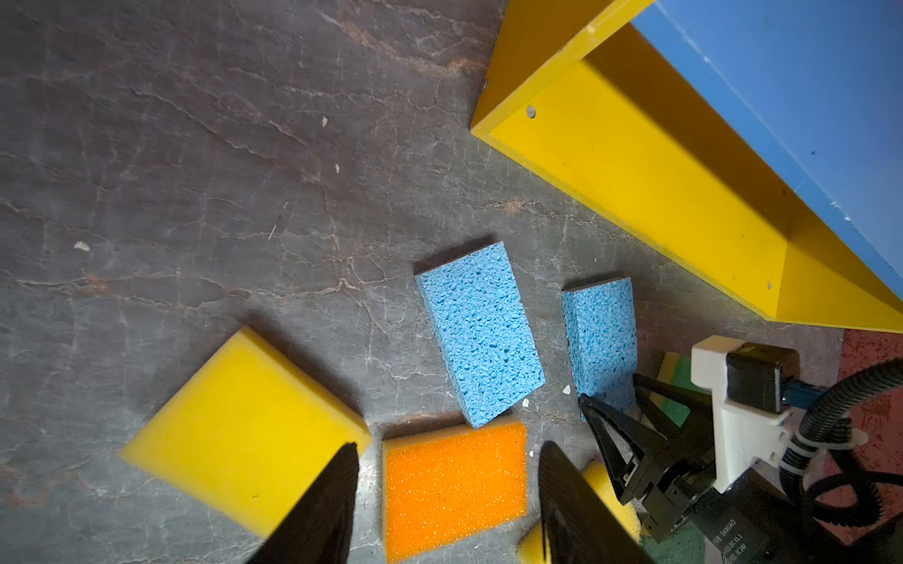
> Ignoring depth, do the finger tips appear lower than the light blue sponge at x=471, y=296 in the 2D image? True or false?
True.
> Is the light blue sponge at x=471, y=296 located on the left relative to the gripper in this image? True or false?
false
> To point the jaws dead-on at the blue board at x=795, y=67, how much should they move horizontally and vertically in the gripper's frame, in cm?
To line the gripper up with the blue board at x=795, y=67 in its own frame, it should move 20.0 centimeters right and 10.8 centimeters up.
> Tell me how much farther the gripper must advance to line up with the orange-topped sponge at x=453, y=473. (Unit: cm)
About 8.7 centimeters along the axis.
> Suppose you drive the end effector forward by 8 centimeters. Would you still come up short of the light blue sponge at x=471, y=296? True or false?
true
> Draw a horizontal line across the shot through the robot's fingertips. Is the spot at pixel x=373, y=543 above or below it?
In the shot, the spot at pixel x=373, y=543 is below the robot's fingertips.
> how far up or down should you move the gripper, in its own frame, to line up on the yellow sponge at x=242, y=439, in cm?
The up/down move of the end effector in its own frame that lines it up with the yellow sponge at x=242, y=439 is 5.9 centimeters down.
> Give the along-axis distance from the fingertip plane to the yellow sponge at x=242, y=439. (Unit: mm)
About 55 millimeters along the axis.
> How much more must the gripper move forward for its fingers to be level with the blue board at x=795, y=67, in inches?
Close to 5.9 inches.
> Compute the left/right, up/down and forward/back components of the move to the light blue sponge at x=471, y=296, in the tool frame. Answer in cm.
Move 2.1 centimeters right, 3.3 centimeters down and 15.2 centimeters forward.
